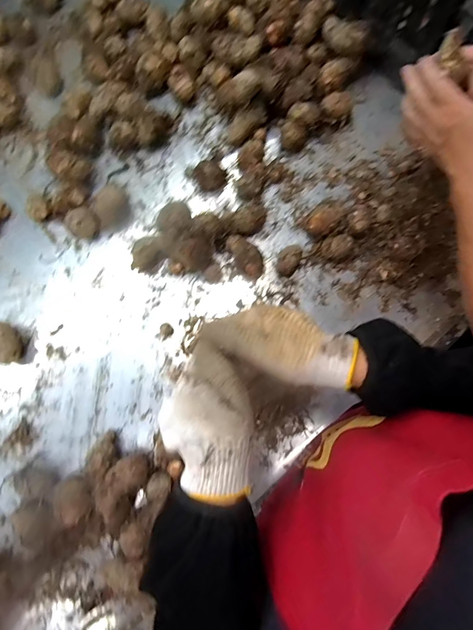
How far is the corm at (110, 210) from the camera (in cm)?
55.0
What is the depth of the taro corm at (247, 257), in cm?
53.2
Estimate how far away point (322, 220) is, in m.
0.523
